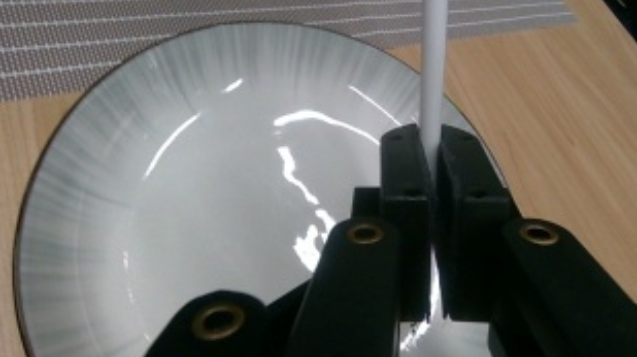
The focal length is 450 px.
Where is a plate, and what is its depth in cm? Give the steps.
Pixel: (209, 155)
Endpoints: (16, 290), (398, 62)
Span in the image = sqrt((398 - 16)^2 + (290 - 62)^2) = 445 px
True span ≈ 16.3 cm
Depth = focal length * true span / span in the image = 450 * 16.3 / 445 = 16.5 cm
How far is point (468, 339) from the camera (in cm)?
17.8
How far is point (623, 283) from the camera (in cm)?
26.7
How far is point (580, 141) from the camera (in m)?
0.321
